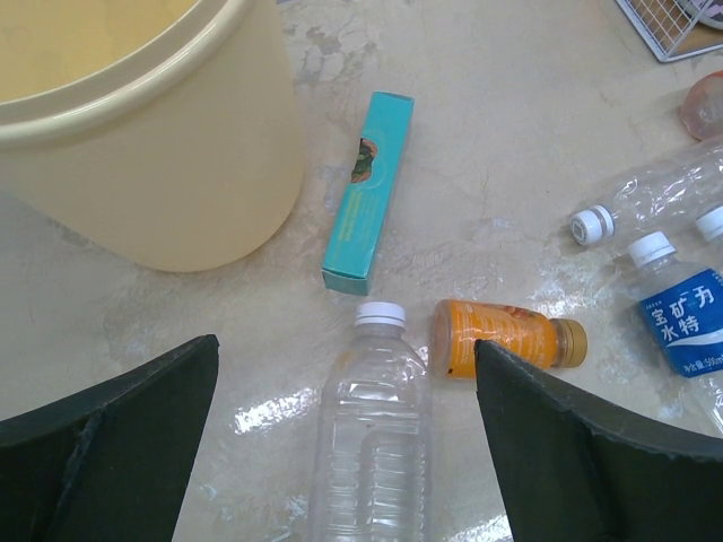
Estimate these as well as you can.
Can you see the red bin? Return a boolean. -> False
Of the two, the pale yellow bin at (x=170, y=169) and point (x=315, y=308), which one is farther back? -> point (x=315, y=308)
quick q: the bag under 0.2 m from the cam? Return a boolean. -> Not visible
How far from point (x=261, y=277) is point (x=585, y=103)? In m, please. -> 0.384
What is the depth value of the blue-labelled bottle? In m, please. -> 0.339
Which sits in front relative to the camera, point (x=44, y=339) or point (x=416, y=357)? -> point (x=416, y=357)
